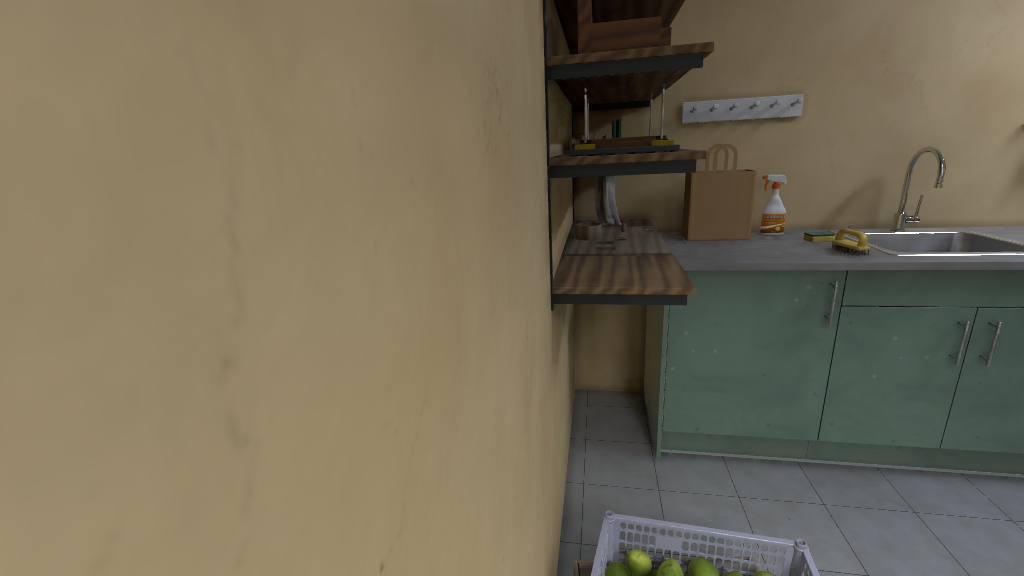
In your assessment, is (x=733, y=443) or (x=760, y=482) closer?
(x=760, y=482)

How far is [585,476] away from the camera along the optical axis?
75.12 inches

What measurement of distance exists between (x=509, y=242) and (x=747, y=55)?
190.9 centimetres

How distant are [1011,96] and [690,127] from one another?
1242 mm

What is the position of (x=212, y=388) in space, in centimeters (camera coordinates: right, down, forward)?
(-10.2, 3.4, 15.3)

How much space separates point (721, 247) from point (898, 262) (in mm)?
567

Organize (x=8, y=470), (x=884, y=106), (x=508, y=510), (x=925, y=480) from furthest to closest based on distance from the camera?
(x=884, y=106) → (x=925, y=480) → (x=508, y=510) → (x=8, y=470)

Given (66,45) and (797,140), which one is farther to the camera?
(797,140)

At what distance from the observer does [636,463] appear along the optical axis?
77.51 inches

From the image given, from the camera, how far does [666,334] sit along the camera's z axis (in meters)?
1.799

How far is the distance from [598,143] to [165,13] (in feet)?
3.641

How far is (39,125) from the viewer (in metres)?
0.105

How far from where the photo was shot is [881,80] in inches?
74.69

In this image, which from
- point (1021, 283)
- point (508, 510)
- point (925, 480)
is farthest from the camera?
point (925, 480)

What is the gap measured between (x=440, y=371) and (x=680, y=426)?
1798mm

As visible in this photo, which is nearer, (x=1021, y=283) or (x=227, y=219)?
(x=227, y=219)

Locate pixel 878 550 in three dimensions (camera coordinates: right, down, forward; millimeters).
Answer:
(1228, 880, 1501)

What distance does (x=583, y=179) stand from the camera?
2.239 meters

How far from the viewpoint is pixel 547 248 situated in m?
1.160

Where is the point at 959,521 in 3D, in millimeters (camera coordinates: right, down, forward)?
(1593, 831, 1594)

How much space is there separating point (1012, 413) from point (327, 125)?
2468mm

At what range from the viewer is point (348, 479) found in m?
0.236

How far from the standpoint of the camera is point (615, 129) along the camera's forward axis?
1.783 meters
